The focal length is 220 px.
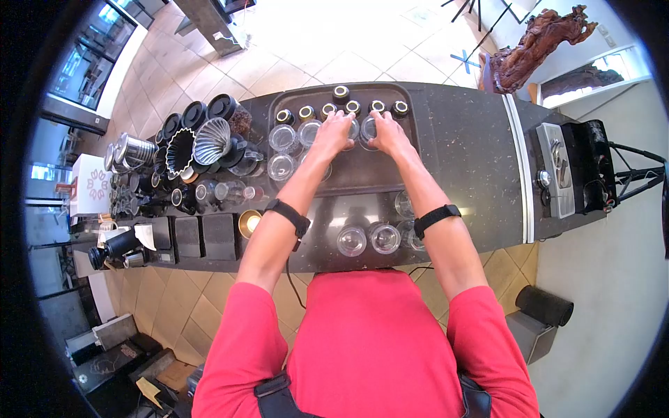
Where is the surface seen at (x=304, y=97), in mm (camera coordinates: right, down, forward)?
(-157, -374, 624)

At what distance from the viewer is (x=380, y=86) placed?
632 mm

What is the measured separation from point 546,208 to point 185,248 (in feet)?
4.889

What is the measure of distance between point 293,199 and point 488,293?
1.074 feet

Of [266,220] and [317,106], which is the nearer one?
[266,220]

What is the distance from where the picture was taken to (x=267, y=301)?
0.835ft

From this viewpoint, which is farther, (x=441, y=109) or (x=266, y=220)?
(x=441, y=109)

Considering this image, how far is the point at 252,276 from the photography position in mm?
270

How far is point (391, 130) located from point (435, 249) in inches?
10.67

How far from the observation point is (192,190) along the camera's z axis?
2.089 feet

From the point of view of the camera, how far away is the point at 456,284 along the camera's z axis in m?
0.274

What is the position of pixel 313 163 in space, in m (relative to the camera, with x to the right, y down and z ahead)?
(-0.071, -0.087, 0.377)

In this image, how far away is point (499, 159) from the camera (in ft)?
2.126

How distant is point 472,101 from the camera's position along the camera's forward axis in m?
0.646

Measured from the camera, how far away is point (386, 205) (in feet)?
2.671

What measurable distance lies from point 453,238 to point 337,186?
40.6 centimetres

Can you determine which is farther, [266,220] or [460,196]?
[460,196]

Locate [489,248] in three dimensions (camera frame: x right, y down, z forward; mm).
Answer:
(491, 133, 650)

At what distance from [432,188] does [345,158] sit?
34.6cm

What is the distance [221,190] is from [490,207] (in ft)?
2.875

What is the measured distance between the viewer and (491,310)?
0.208 m
